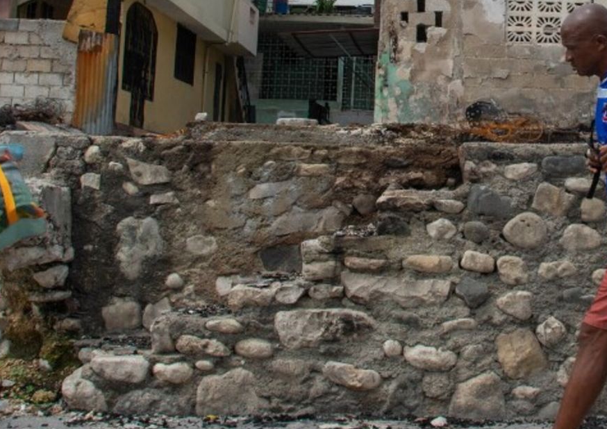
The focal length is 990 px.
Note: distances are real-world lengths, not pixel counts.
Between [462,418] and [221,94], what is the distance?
19.9m

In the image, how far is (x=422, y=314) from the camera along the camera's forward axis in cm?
417

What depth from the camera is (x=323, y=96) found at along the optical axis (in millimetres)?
25492

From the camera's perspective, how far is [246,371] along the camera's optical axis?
167 inches

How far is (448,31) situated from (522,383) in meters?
7.42

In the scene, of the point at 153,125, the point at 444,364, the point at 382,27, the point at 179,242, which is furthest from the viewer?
the point at 153,125

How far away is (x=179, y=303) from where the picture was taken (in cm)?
484

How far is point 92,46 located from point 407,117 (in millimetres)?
5012

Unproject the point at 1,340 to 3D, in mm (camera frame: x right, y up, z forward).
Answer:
(-1399, -582, 4742)

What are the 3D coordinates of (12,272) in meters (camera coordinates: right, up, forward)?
(-1.32, -0.26, 4.63)

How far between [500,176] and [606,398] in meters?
1.02

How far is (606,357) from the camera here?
308 cm

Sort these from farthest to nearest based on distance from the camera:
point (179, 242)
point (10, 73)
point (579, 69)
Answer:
point (10, 73) > point (179, 242) > point (579, 69)

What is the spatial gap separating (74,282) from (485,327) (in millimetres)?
1992

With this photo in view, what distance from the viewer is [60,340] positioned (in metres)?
4.60

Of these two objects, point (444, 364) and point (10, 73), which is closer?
point (444, 364)

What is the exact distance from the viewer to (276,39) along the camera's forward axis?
2562 centimetres

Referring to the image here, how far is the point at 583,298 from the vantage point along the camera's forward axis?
4094mm

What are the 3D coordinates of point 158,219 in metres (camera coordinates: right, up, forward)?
(-0.70, -0.02, 4.90)

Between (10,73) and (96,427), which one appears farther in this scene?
(10,73)

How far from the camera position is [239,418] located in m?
4.20

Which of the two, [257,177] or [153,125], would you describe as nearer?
[257,177]

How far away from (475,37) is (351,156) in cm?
640
